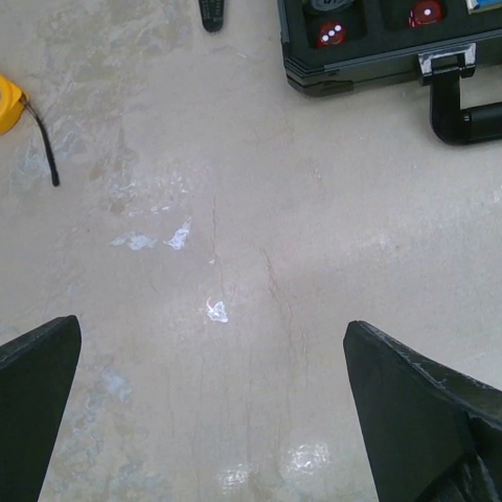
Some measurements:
Does the red die at (331, 37) lie left or right of the jaws? -> Right.
Compute the depth of the red die at (331, 37) in camera coordinates. Measure in mm. -> Around 316 millimetres.
Relative to where the hand is now, is the case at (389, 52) left or right? -> Right.
Still short of the case after the jaws advance 500 millimetres straight ahead? Answer yes or no. -> No.
